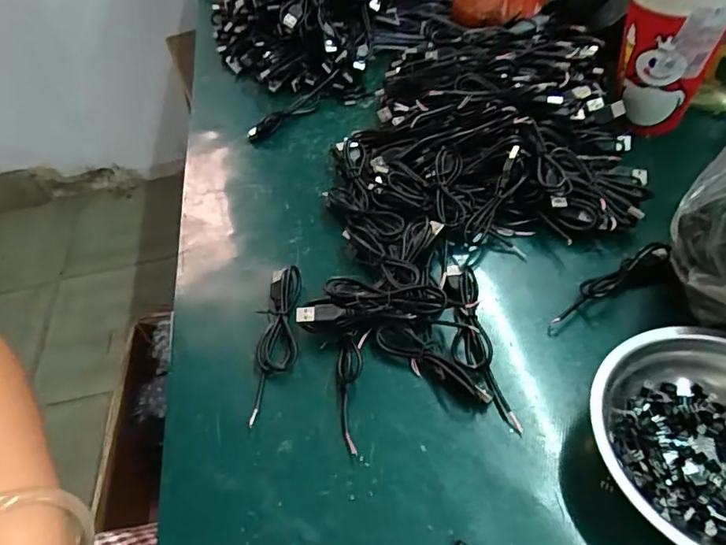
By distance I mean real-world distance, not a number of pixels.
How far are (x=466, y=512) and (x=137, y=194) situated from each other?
1621 millimetres

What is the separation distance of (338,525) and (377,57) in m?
0.497

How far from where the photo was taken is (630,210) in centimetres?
38.8

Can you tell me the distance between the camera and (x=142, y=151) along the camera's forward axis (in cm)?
158.4

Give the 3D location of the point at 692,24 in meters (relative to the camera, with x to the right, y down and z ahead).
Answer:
(0.249, -0.188, 0.389)

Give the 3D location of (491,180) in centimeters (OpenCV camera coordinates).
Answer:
(10.8, -7.7, 43.2)

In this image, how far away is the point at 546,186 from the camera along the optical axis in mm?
394

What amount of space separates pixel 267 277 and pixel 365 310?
0.297 ft

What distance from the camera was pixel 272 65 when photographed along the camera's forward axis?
575mm

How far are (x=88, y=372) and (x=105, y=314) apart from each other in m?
0.175

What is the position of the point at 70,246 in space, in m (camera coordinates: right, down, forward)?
(-0.894, -0.081, 1.569)

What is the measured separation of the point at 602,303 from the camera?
372 millimetres

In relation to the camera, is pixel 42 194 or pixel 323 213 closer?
pixel 323 213

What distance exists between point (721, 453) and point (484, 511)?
0.450ft

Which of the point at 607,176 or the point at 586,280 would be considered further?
the point at 607,176

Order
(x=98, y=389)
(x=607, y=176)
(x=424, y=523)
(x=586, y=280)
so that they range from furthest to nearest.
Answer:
(x=98, y=389)
(x=607, y=176)
(x=586, y=280)
(x=424, y=523)

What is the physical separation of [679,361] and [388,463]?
0.178 metres

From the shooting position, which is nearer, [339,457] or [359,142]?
[339,457]

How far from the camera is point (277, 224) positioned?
0.436 m

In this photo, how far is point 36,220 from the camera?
5.323ft

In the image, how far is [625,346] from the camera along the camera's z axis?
29.3 centimetres

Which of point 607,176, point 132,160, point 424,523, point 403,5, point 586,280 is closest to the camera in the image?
point 424,523

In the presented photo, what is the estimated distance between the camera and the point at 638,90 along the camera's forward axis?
1.474ft
